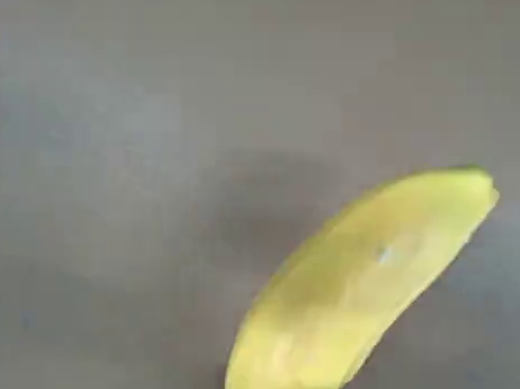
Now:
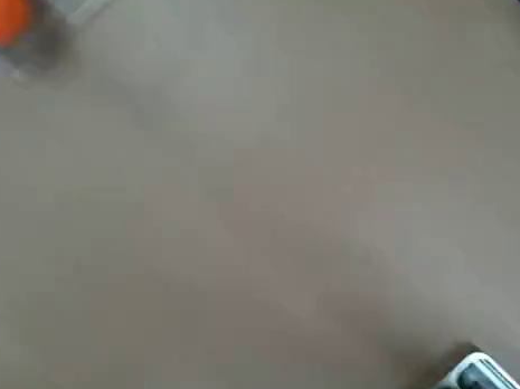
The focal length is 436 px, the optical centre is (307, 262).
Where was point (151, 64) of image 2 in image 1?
[5, 223]
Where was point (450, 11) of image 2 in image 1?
out of view
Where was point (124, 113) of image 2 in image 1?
out of view
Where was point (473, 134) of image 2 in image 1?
out of view
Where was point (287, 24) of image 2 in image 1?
[243, 23]
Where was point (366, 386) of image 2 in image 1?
out of view
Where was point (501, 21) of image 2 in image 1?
out of view
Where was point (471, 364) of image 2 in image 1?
out of view
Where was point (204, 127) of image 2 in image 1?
[163, 299]
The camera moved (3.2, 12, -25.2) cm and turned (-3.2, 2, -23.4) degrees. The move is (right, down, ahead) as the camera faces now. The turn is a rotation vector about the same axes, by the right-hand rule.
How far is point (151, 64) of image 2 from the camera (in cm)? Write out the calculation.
Same point in image 1: (5, 223)
Lens distortion: small
With the camera's turn undone = (5, 223) rotated by (3.2, -2, 23.4) degrees = (25, 73)
Disparity in x = 25 - 151 = -126 px
Pixels from centre = 25 - 307 = -282 px
Depth = (focal length * move right - pixels from centre * move ahead) / disparity = (436 * 3.2 - (-282) * (-25.2)) / (-126) = (1395.2 - 7106.4) / (-126) = -5711.2 / (-126) = 45.3 cm
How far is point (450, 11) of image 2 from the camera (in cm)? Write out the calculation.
Same point in image 1: out of view, so can't triangulate
Depth ~ 44.7 cm
